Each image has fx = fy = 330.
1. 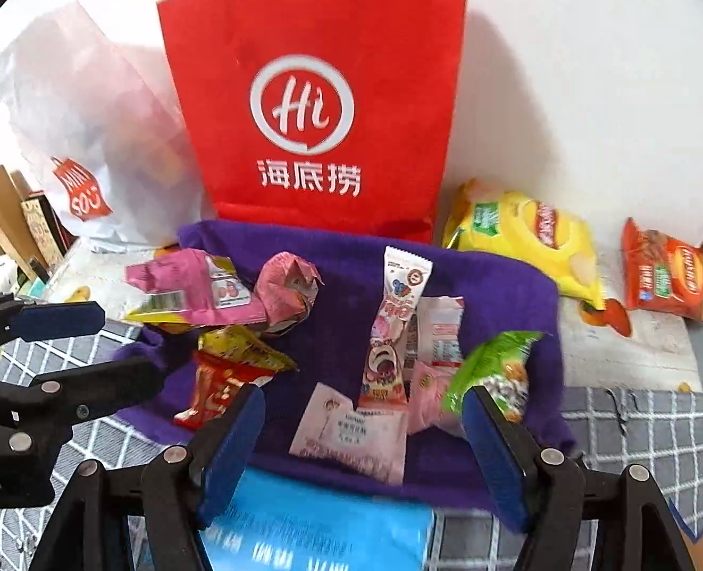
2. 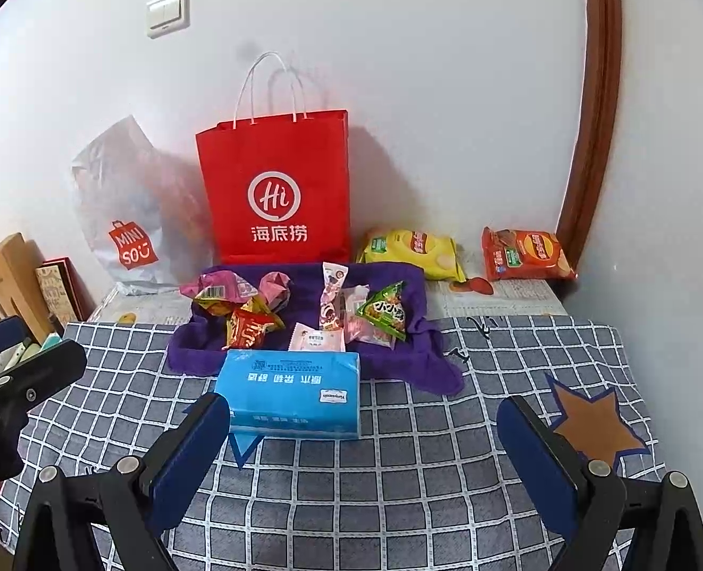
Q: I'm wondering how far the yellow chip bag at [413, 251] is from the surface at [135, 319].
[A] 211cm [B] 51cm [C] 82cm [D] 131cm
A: B
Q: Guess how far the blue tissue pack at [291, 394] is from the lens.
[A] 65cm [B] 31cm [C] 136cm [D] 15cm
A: B
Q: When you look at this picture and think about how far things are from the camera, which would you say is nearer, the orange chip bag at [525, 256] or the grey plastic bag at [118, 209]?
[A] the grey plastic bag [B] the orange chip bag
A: A
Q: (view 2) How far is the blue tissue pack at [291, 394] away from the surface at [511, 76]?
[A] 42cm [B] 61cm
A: B
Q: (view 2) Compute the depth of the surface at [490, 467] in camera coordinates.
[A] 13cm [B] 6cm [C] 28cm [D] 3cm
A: C
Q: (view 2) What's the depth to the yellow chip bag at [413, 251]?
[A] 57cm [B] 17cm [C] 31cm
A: A
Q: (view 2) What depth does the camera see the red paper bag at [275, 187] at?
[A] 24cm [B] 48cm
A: B
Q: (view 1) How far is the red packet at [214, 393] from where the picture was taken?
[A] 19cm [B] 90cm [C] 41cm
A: A
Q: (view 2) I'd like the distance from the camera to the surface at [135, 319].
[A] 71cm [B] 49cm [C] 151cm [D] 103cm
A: B
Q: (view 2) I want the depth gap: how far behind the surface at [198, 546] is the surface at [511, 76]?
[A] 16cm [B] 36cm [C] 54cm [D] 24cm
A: D
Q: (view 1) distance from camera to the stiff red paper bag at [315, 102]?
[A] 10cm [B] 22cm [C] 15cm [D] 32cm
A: B
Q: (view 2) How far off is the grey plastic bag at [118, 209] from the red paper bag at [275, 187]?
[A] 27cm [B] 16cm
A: A
